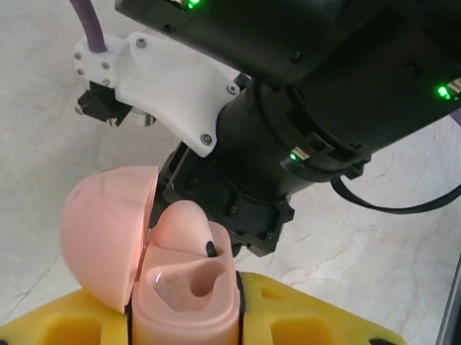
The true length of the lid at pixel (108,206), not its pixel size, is 2.6 cm.
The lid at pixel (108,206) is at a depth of 7.2 cm.
